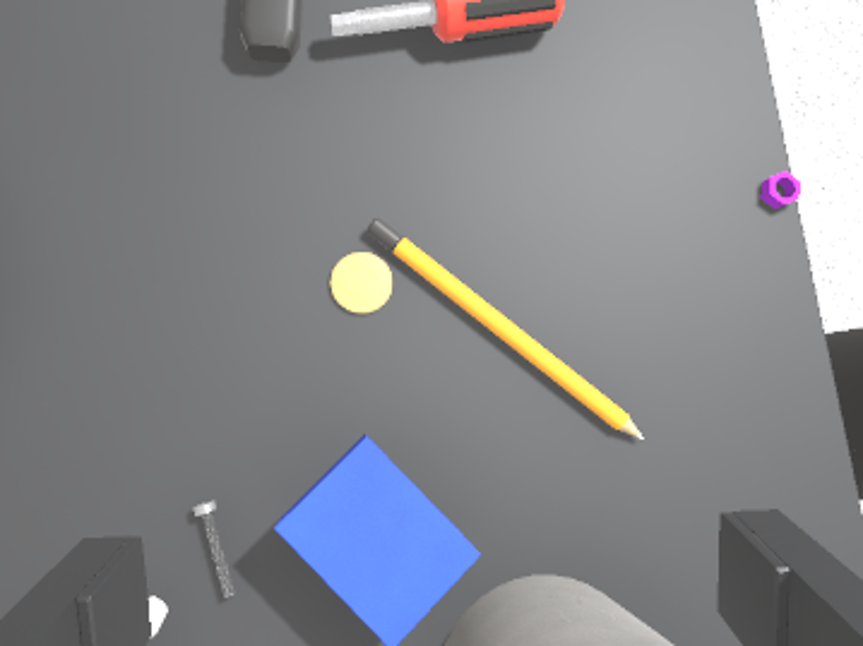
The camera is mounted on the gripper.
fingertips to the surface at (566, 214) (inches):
7.2
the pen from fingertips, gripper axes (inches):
1.1 to the right, then 0.9 up, then 5.4 forward
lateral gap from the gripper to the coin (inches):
1.0 to the left
